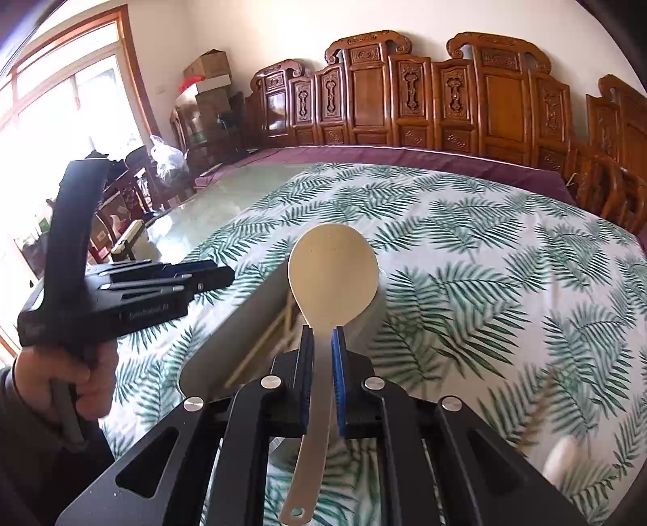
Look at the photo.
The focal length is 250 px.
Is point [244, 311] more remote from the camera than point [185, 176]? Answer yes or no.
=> No.
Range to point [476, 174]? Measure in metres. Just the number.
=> 0.73
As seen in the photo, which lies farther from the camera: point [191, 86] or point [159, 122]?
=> point [159, 122]
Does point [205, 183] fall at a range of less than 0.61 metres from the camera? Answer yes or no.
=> No.
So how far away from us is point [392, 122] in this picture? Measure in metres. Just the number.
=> 1.07
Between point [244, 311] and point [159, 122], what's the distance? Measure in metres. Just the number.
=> 2.22
